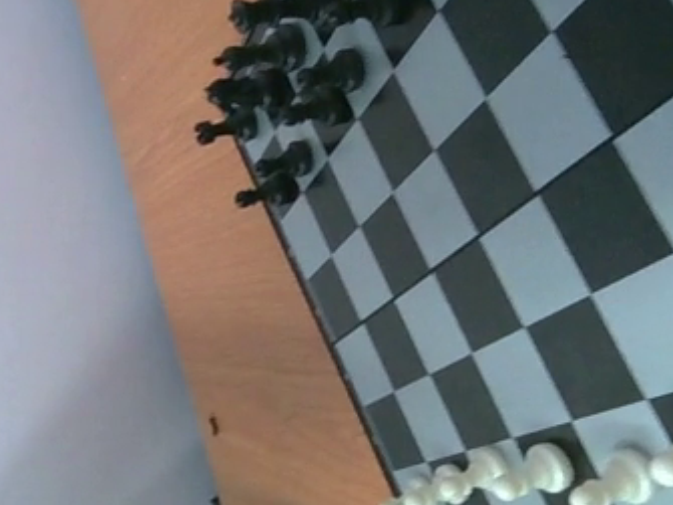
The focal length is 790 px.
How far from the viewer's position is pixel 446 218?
0.272 meters

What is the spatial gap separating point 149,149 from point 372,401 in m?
0.302

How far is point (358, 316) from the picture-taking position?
0.344m

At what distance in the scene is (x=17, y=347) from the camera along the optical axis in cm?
63.9

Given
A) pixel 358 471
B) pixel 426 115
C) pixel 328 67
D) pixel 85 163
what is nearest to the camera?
pixel 426 115

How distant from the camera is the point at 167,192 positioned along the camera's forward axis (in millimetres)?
567

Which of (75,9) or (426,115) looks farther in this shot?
(75,9)

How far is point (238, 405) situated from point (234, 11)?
34.3 cm

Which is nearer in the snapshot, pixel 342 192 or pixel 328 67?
pixel 328 67

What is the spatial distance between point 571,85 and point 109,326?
543 millimetres

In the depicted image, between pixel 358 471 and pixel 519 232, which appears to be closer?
pixel 519 232

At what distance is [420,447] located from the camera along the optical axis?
0.329 meters

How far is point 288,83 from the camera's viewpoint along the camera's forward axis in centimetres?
34.1

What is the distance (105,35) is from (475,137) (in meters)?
0.424

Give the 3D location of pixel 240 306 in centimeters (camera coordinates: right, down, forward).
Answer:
(-6.3, 3.5, 50.6)

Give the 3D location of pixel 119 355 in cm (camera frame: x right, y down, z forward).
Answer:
(-19.3, 9.1, 68.0)

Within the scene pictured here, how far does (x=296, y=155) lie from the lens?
0.338 meters

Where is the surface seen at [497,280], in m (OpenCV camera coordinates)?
(0.051, 0.009, 0.260)

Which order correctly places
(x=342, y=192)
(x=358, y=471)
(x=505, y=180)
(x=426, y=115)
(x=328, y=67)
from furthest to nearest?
(x=358, y=471), (x=342, y=192), (x=328, y=67), (x=426, y=115), (x=505, y=180)

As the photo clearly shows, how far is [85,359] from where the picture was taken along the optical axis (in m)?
0.666

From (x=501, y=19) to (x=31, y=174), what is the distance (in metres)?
0.526

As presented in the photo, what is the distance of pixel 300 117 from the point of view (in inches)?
12.06

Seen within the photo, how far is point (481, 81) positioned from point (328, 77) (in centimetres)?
7.0
